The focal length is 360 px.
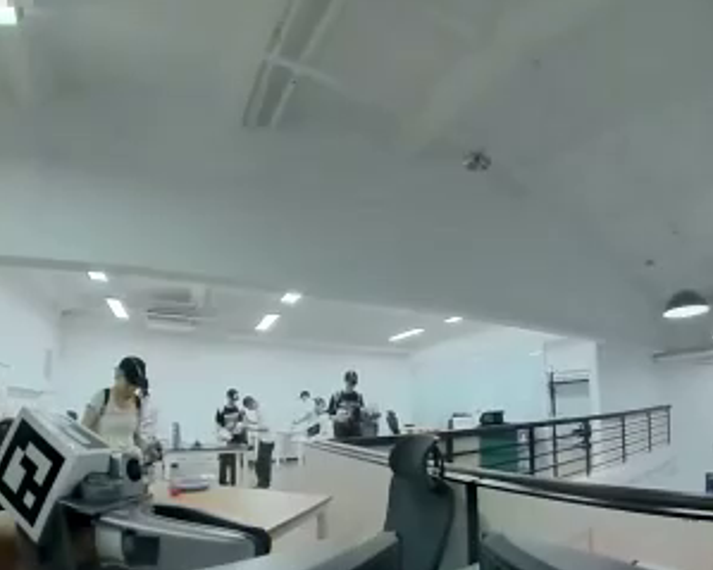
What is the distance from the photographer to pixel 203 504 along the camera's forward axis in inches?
66.03

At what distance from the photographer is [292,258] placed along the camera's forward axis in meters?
2.830

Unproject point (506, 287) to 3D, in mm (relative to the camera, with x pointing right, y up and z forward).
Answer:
(1573, 12, 3591)

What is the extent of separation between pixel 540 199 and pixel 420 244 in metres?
1.531

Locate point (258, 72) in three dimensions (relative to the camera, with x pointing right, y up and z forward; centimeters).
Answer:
(-68.5, 142.0, 235.7)

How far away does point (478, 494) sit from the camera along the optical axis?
981 mm

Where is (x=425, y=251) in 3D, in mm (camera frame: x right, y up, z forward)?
(623, 317, 3287)

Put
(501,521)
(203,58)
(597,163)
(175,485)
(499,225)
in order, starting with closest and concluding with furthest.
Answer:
(501,521) → (175,485) → (203,58) → (597,163) → (499,225)

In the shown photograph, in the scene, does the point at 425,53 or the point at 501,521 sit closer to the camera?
the point at 501,521

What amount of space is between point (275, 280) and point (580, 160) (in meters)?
2.950

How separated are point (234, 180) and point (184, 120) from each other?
623 millimetres

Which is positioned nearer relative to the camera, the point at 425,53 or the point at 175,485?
the point at 175,485

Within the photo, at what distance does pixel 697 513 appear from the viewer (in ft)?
1.396

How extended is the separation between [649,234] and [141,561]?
5141 mm

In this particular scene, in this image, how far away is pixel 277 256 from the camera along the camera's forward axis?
2.788 m

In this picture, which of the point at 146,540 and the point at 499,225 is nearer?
the point at 146,540

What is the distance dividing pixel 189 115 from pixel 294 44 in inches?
40.87

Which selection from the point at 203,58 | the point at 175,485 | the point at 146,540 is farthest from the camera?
the point at 203,58

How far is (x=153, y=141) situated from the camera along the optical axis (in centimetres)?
257.5

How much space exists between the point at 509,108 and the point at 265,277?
233.2cm

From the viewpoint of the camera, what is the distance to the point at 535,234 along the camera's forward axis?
3.750m

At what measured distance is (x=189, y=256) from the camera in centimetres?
252.3

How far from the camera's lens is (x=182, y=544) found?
0.587ft
